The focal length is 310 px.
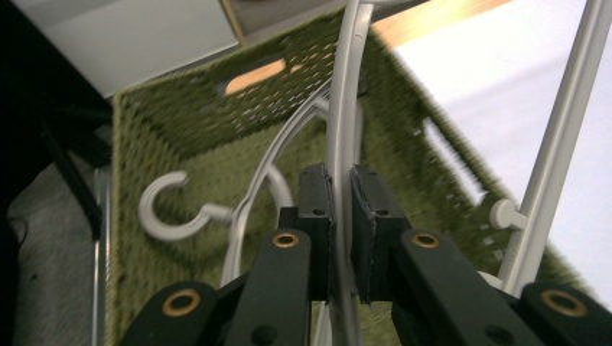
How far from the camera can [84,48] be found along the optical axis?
116.3 cm

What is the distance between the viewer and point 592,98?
0.337m

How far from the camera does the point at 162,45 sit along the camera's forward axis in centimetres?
127.3

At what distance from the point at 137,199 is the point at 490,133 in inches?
14.18

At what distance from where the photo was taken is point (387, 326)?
260mm

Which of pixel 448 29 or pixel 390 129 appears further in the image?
pixel 448 29

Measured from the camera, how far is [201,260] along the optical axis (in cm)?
32.1

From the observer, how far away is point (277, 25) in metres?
1.547

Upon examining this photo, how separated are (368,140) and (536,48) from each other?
0.812 ft

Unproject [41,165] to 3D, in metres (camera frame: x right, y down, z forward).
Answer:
(-0.928, -0.027, 1.085)

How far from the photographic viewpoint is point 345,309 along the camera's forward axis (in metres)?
0.083

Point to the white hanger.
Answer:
(339, 108)

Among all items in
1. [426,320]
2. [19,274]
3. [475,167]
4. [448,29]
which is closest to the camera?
[426,320]

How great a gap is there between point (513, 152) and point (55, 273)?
1299 millimetres

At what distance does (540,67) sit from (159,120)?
17.63 inches

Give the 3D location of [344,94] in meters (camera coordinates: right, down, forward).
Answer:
(0.013, -0.027, 0.107)

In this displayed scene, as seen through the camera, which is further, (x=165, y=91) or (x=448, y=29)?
(x=448, y=29)

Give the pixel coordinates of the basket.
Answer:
(179, 123)

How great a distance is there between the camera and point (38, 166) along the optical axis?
3.555 feet
